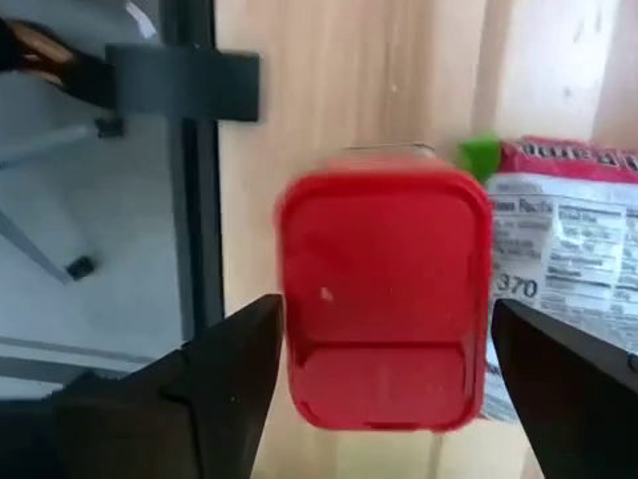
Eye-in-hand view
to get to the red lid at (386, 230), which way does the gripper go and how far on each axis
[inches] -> Should be 0.1 inches left, 1.0 inches up and 0.4 inches back.
